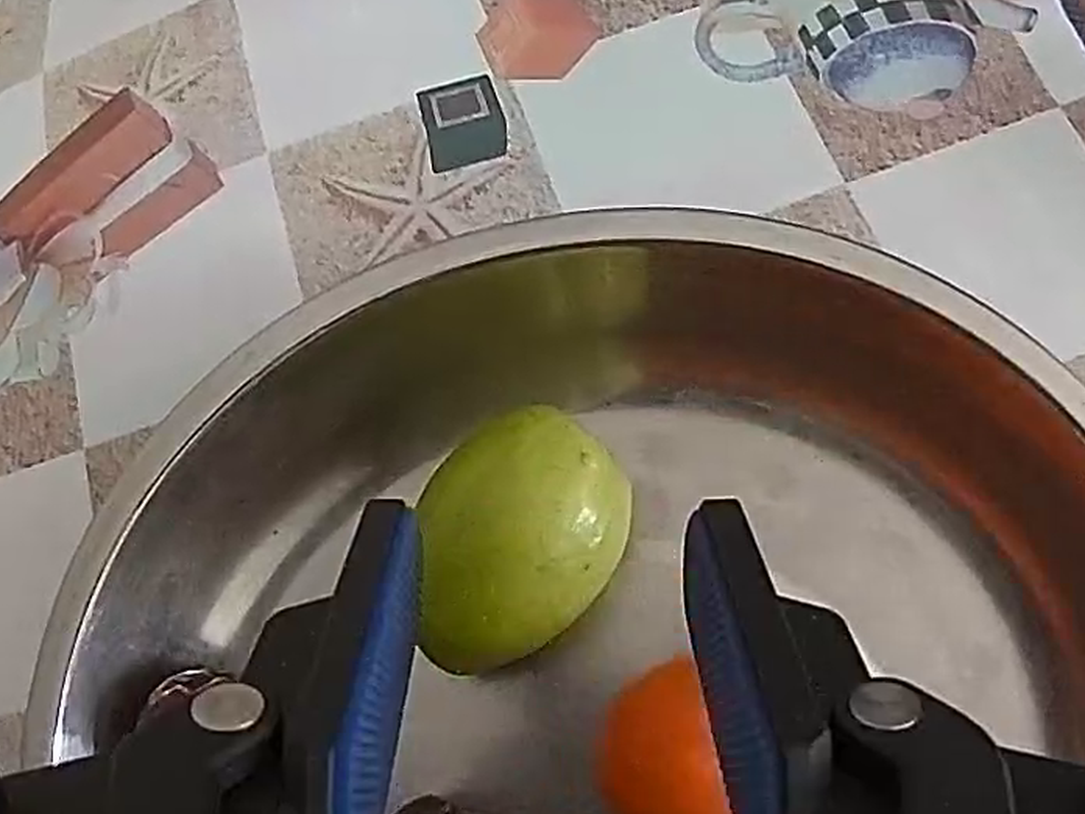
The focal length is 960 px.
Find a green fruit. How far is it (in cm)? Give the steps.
Location: (526, 559)
Edges: (432, 472), (585, 617)
Apparent size = √((585 − 432)² + (617 − 472)²) = 211 px
True size ≈ 3.8 cm
Depth = focal length × true size ÷ apparent size = 960 × 3.8 ÷ 211 = 17.3 cm
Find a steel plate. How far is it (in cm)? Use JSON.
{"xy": [173, 457], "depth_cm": 17.6}
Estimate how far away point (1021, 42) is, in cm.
22.6
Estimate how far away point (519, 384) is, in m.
0.199
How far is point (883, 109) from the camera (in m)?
0.224
